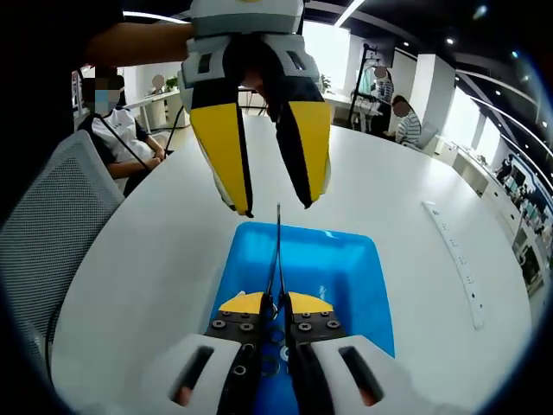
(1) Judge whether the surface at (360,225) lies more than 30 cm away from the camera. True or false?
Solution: False
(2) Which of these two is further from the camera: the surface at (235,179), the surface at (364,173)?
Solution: The surface at (364,173)
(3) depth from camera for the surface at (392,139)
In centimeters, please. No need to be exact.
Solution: Approx. 167 cm
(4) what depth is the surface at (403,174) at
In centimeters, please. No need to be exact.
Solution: Approx. 40 cm
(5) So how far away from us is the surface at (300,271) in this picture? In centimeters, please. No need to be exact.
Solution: Approx. 18 cm
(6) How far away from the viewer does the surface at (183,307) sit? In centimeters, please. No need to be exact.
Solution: Approx. 14 cm
